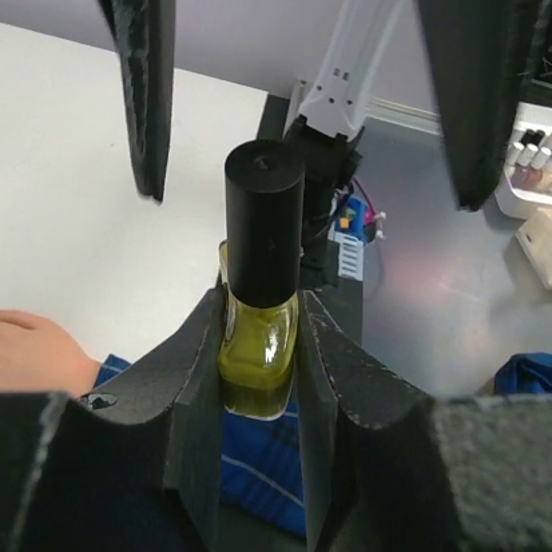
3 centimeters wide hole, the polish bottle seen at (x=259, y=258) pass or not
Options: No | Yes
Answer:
Yes
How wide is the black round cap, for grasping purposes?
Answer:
1.5 centimeters
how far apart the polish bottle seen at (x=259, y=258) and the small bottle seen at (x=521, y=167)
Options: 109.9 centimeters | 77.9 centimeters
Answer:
77.9 centimeters
